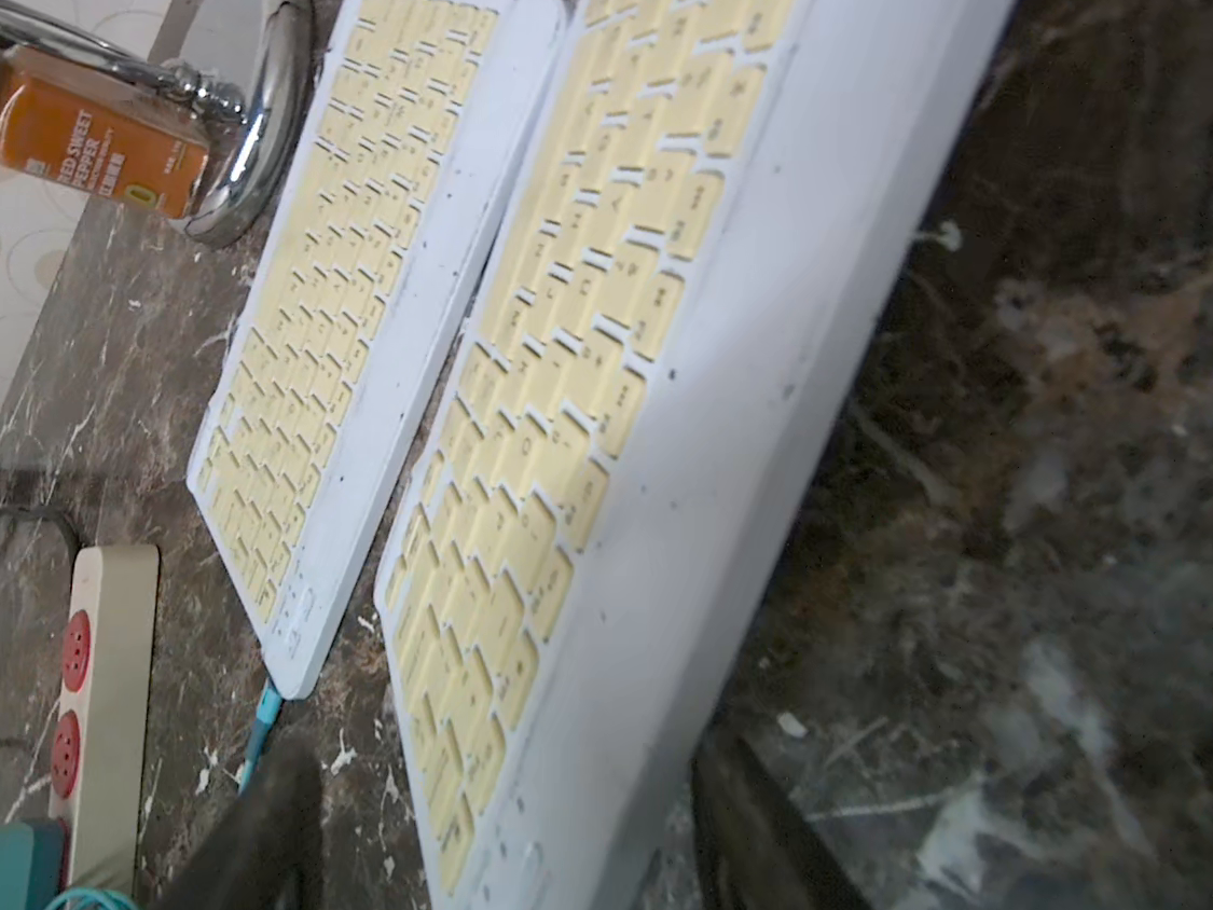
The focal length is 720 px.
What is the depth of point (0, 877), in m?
0.313
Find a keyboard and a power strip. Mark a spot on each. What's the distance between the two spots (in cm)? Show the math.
Keyboard: at (440, 51), depth ≈ 25.9 cm
Power strip: at (102, 712), depth ≈ 35.4 cm
Offset across the image ≈ 31.6 cm
Depth offset = 35.4 - 25.9 = 9.5 cm
Total distance = √(offset across the image² + depth offset²) = √(31.6² + 9.5²) = 33.0 cm
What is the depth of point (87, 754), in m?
0.346
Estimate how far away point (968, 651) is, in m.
0.123
